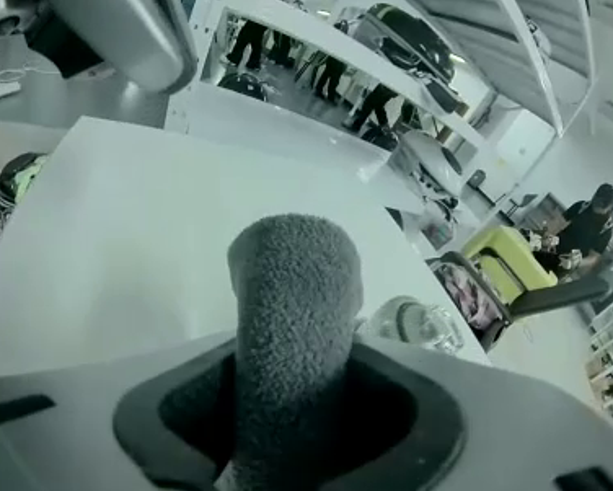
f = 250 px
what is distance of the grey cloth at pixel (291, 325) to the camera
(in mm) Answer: 73
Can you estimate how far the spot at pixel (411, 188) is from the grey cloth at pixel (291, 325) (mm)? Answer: 1248
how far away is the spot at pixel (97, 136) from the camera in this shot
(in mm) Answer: 268
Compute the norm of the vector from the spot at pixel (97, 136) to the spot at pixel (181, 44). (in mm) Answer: 327
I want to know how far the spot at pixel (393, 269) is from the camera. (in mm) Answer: 398
